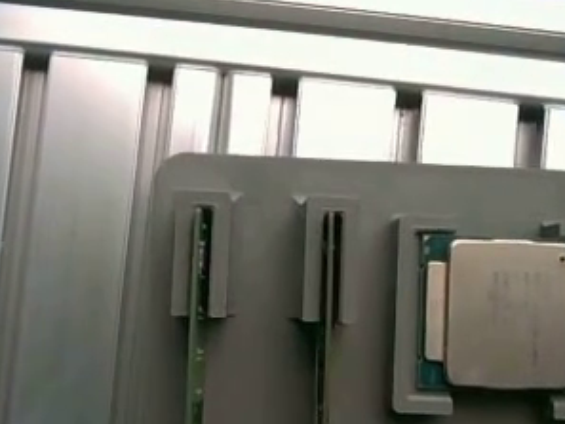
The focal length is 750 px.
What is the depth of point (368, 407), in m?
0.227
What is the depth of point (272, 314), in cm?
22.8
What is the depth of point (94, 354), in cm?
23.5
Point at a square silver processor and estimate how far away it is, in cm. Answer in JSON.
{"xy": [512, 289], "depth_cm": 21.6}
